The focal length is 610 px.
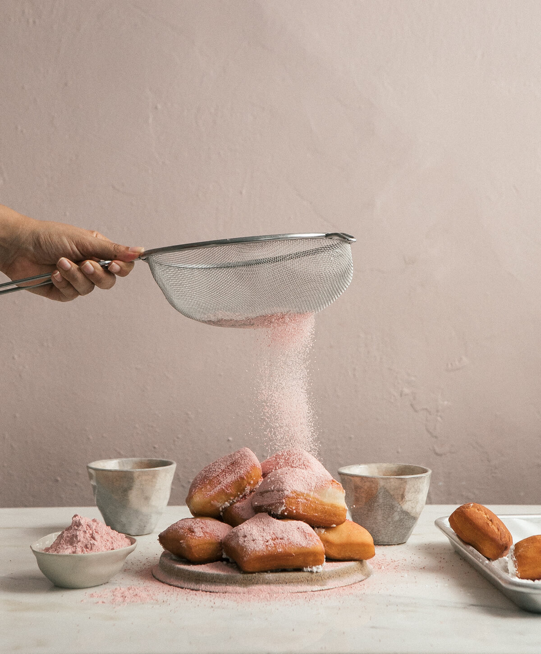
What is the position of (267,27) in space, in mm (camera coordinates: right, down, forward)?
(-8, -722, 1467)

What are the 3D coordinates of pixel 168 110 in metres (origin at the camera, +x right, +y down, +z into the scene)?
(-0.24, -0.52, 1.46)

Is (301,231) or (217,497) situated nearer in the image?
(217,497)

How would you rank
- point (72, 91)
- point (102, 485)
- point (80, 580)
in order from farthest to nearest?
1. point (72, 91)
2. point (102, 485)
3. point (80, 580)

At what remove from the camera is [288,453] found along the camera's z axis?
2.77 ft

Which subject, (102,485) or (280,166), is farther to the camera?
(280,166)

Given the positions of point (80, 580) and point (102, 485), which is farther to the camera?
point (102, 485)

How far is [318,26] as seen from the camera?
147cm

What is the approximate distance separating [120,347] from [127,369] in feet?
0.18

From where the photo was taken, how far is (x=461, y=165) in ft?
4.92

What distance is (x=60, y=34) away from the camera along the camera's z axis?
1.44 m

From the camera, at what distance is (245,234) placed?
1454mm

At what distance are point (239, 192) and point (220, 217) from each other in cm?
8

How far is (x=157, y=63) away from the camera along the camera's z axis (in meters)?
1.46

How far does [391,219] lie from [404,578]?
0.95 m

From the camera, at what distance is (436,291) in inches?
58.9

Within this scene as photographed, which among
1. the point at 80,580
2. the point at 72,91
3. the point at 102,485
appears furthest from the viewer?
the point at 72,91

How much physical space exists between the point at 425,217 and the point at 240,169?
0.47m

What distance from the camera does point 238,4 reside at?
57.6 inches

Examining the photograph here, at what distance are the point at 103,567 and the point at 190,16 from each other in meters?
1.28

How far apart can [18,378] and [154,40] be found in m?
0.87

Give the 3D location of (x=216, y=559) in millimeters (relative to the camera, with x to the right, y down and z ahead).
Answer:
(-64, 277, 726)

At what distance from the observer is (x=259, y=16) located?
4.81ft
